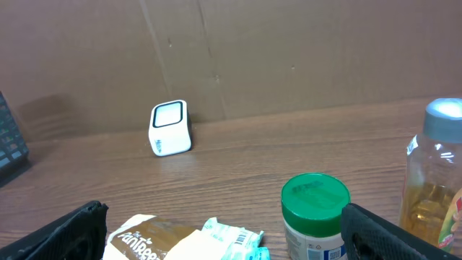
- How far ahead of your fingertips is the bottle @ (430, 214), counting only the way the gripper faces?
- About 8.1 centimetres, forward only.
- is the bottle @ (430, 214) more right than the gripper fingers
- Yes
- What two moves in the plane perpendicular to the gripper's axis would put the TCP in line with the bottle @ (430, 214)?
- Shift 17.3 centimetres to the right and 7.8 centimetres down.
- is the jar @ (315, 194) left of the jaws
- No
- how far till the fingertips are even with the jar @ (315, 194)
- Roughly 11.0 centimetres.
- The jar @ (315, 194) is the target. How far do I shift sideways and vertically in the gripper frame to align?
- Aligning the claw with the jar @ (315, 194) in the end effector's frame takes 8.4 centimetres to the right and 8.2 centimetres down.
